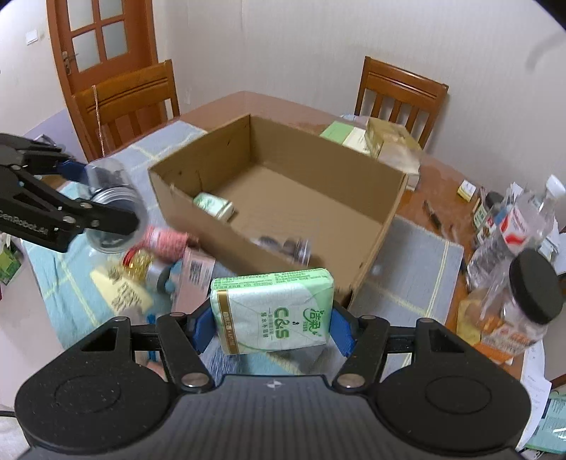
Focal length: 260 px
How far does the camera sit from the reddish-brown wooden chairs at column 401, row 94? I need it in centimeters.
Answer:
About 89.3 cm.
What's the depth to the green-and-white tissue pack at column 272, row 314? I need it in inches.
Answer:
Its depth is about 4.6 in.
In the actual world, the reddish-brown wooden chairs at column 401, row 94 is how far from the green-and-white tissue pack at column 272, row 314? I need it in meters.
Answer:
Roughly 1.153 m.
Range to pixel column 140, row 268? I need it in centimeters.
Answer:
Its depth is about 29.4 cm.
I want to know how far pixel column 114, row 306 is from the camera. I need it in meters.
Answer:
Somewhere near 0.296 m.
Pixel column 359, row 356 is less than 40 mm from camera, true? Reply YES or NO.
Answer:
NO
